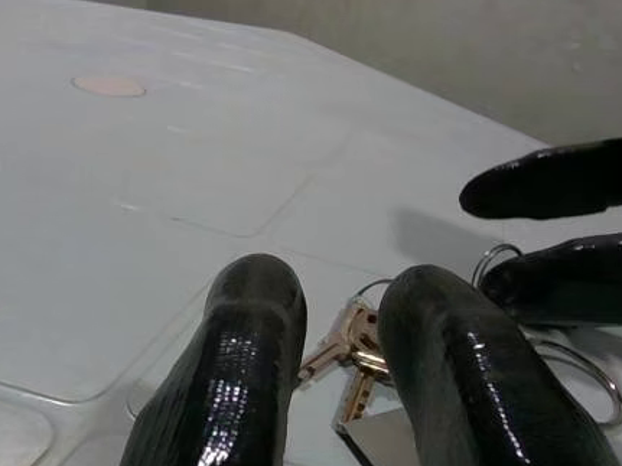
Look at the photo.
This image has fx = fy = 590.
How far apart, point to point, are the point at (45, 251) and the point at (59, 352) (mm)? ~56 mm
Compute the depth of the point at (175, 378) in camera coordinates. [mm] ~70 mm
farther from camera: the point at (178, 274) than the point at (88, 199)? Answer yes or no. no
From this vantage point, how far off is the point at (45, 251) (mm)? ~210 mm
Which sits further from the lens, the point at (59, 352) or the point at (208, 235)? the point at (208, 235)
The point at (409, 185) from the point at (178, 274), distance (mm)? ~198 mm
